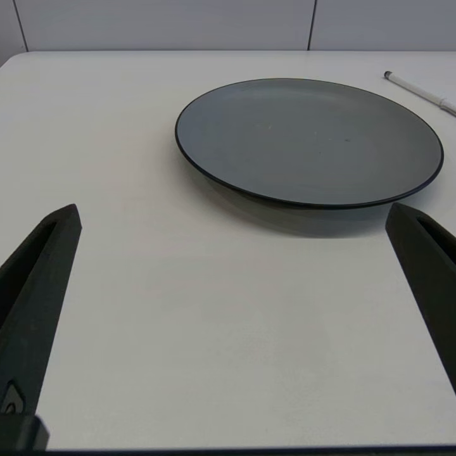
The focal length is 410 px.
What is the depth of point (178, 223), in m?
0.300
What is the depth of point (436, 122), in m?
0.419
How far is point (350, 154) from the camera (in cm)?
35.6
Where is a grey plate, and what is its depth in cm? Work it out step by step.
Pixel: (304, 141)
Endpoints: (176, 125), (442, 160)
Size in the image = √((442 − 176)² + (160 − 125)²) = 268 px
Actual size ≈ 22.0 cm
Depth = focal length × actual size ÷ size in the image = 410 × 22.0 ÷ 268 = 33.7 cm
